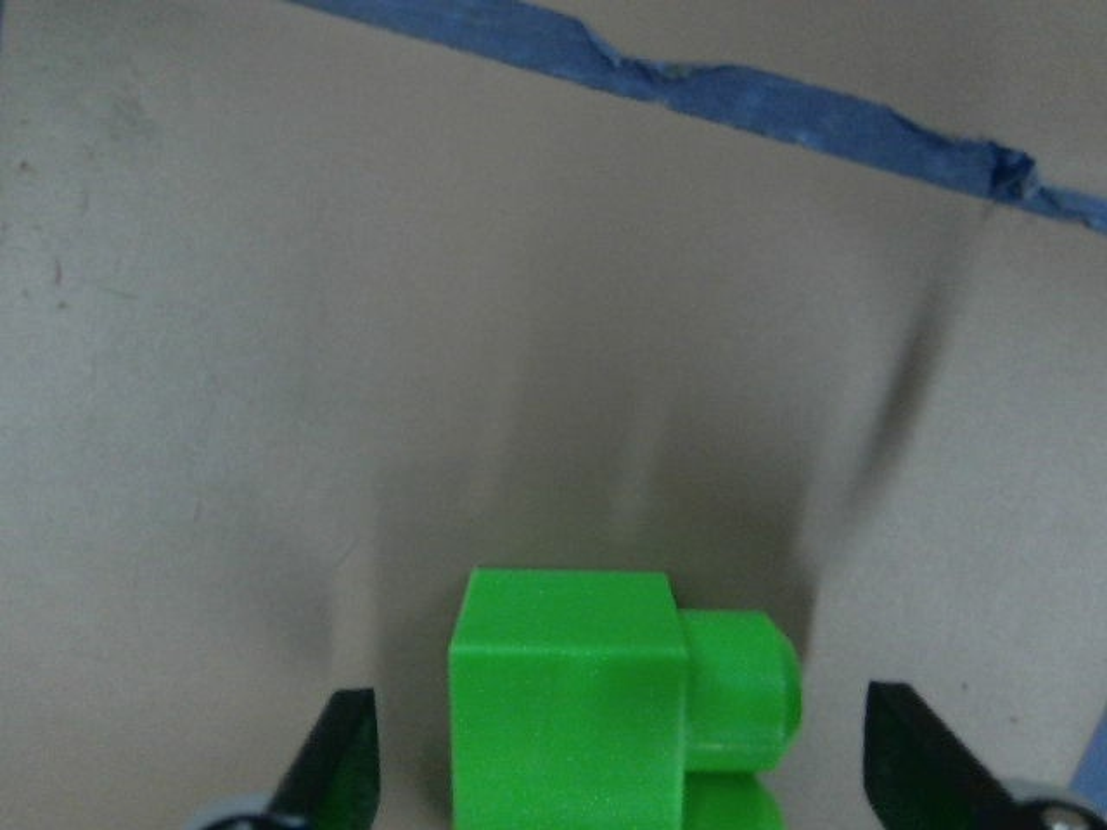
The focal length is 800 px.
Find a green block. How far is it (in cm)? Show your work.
Position in the image: (597, 692)
Endpoints: (452, 699), (798, 699)
Apparent size = 798 - 452 = 346 px
Real size ≈ 5.7 cm
Depth = focal length × real size / apparent size = 800 × 5.7 / 346 = 13.2 cm
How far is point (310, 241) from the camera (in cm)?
14.4
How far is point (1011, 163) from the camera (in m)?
0.137
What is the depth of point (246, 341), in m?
0.148
